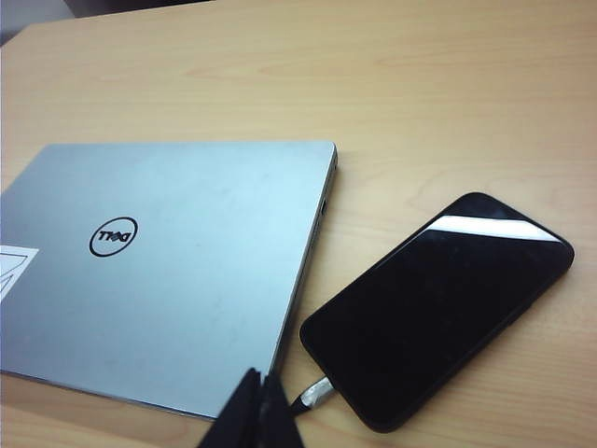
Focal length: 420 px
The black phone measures 0.081 meters across.
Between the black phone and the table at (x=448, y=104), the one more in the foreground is the black phone.
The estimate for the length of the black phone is 0.164 meters.
